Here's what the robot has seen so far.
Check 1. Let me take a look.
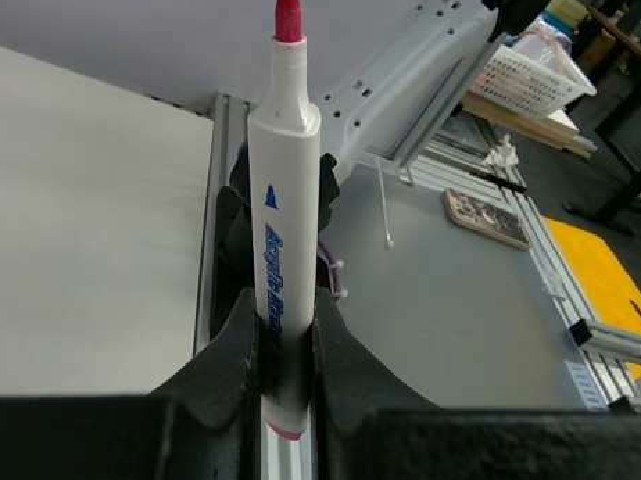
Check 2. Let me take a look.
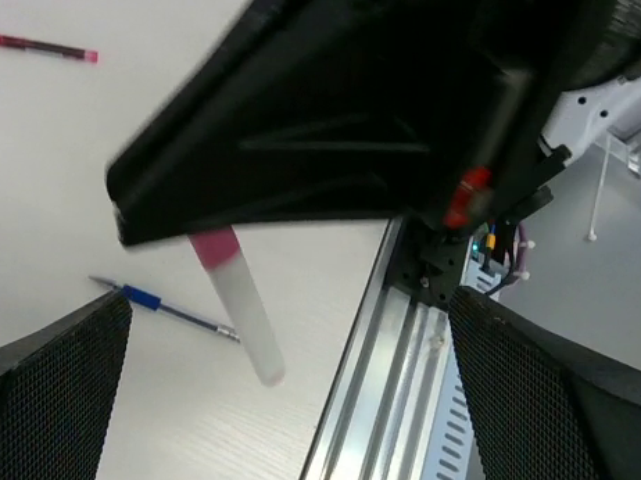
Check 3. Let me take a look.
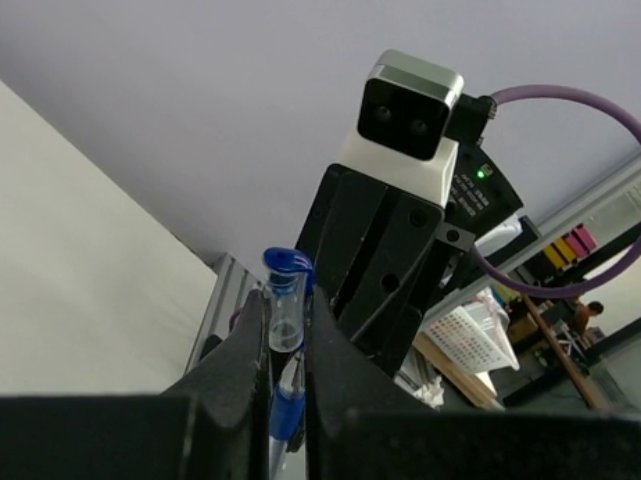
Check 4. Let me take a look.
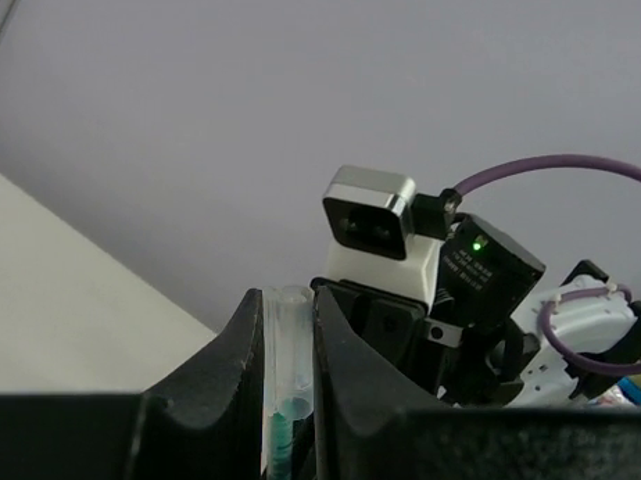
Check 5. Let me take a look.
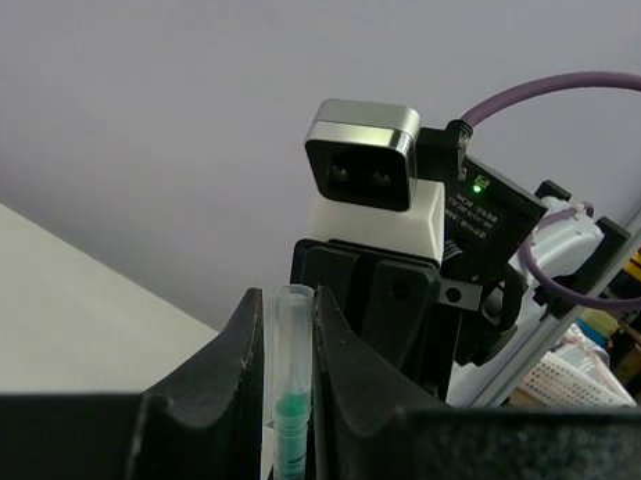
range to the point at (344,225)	0.234 metres
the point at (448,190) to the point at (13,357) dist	0.463 metres
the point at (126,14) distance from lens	0.715 metres
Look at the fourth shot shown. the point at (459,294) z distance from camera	0.325 metres
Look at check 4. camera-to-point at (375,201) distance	0.253 metres
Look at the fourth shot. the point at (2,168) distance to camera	0.846 metres
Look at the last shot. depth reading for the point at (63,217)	0.804 metres
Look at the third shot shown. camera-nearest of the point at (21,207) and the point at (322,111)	the point at (21,207)
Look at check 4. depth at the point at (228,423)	0.065 metres
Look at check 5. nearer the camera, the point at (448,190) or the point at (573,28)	the point at (448,190)
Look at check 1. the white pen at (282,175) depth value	0.090 metres
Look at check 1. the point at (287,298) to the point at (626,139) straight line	4.768 metres
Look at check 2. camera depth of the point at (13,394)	0.086 metres
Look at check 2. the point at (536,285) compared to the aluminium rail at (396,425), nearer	the aluminium rail at (396,425)
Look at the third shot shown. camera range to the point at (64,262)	0.566 metres
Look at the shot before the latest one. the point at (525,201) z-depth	0.765 metres
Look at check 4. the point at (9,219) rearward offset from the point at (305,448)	0.468 metres
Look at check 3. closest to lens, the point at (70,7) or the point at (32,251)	the point at (32,251)
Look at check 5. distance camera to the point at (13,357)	0.521 metres
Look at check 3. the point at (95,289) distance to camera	0.579 metres
